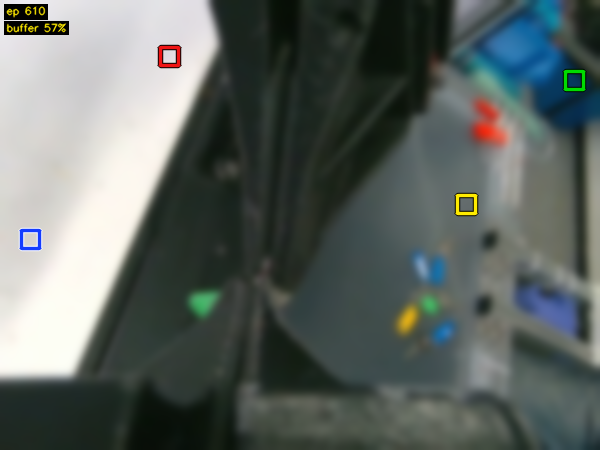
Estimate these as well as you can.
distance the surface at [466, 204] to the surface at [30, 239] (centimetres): 67.2
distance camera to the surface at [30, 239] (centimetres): 46.8
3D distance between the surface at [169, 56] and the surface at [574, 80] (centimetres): 160.9
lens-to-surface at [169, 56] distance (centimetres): 61.0
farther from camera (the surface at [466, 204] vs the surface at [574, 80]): surface at [574, 80]
